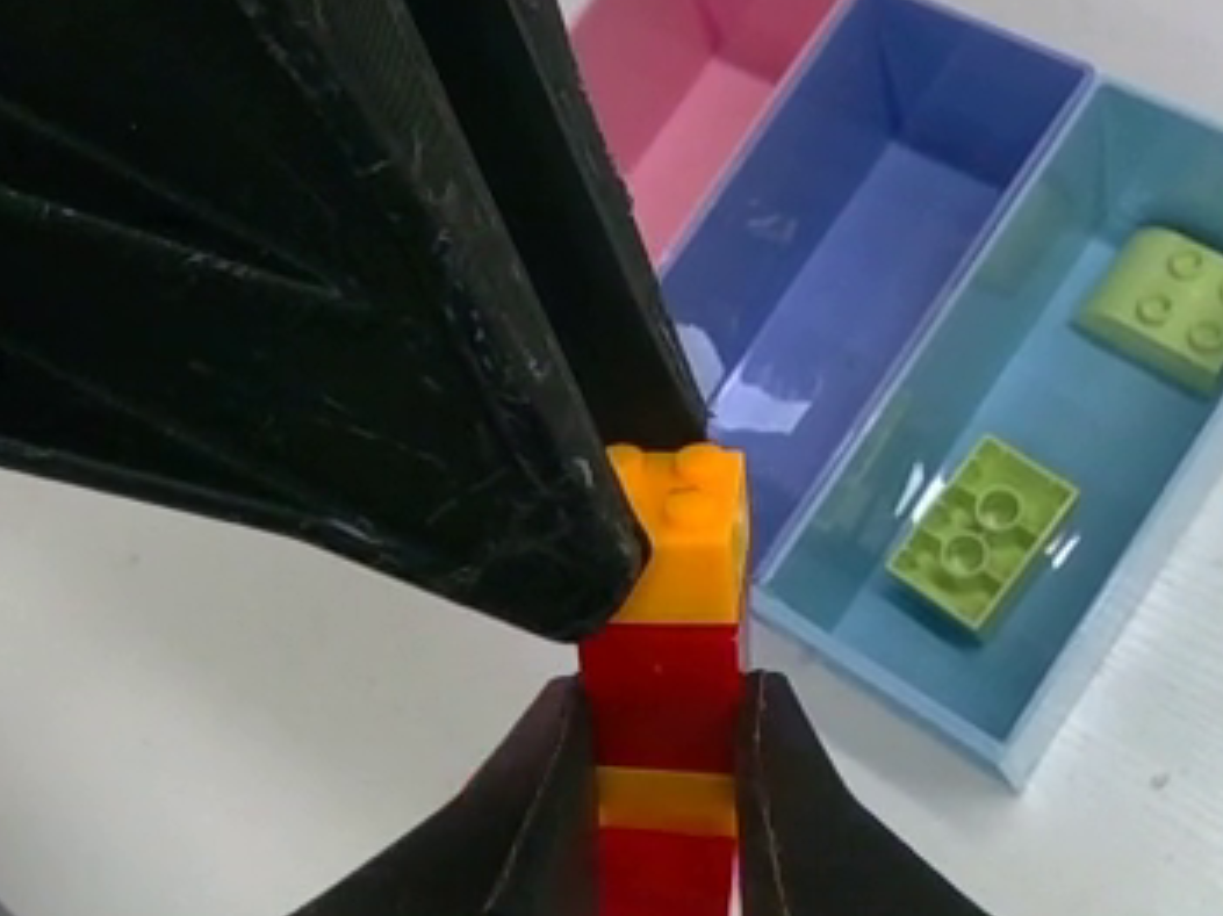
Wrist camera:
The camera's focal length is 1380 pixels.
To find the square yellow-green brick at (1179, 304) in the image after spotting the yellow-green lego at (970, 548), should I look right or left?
right

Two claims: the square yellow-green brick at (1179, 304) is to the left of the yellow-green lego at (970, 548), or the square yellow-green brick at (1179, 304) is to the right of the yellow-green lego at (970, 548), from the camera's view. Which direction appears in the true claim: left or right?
right

